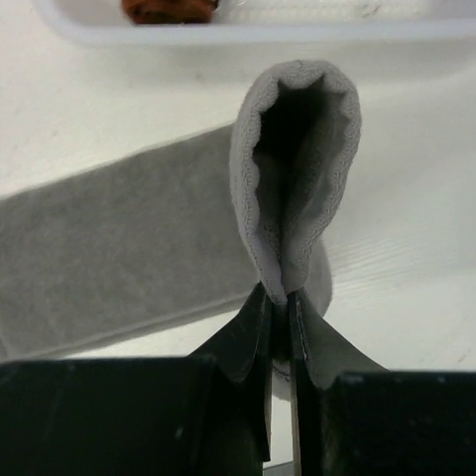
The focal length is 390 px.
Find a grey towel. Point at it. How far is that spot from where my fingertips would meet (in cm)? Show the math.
Where the fingertips would meet: at (281, 291), depth ~ 14.9 cm
Grey towel: at (123, 250), depth ~ 40.5 cm
Ahead = object depth - fingertip depth = 40.5 - 14.9 = 25.6 cm
Right of the fingertips ~ -16.6 cm
Down from the fingertips ~ -1.2 cm
Total distance = sqrt(ahead**2 + right**2 + down**2) = sqrt(25.6**2 + (-16.6)**2 + (-1.2)**2) = 30.5 cm
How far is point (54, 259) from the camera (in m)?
0.405
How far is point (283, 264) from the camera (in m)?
0.123
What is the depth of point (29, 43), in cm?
36.5
